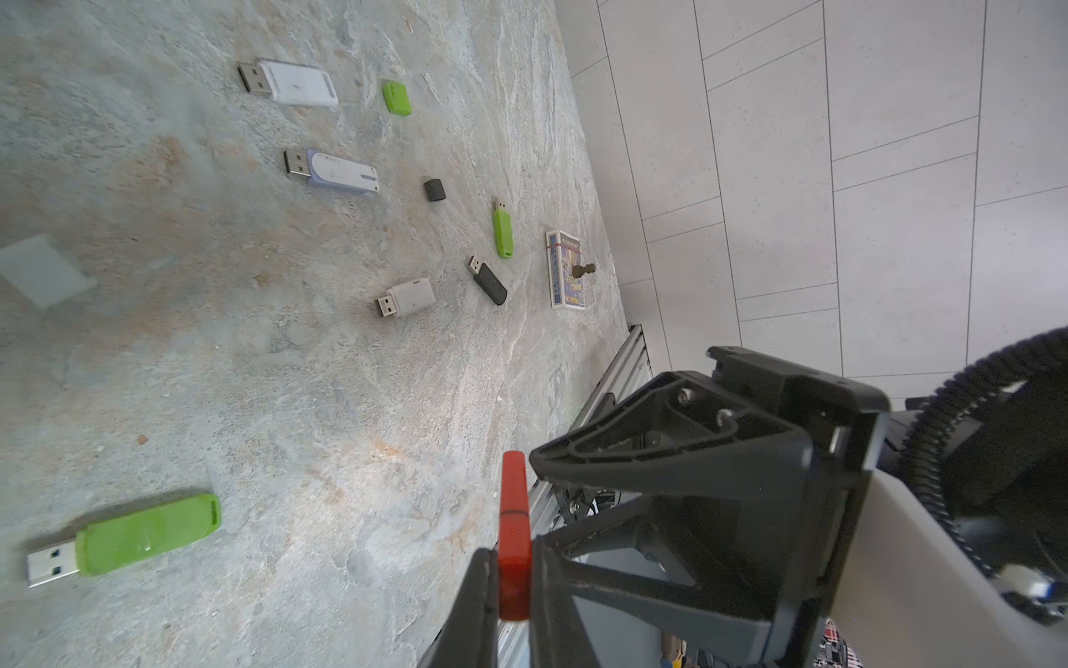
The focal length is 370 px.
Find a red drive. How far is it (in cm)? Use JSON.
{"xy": [515, 550], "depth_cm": 8.1}
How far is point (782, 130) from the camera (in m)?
0.511
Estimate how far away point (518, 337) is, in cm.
38.3
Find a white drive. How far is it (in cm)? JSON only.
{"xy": [298, 87], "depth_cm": 21.6}
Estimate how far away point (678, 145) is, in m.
0.572
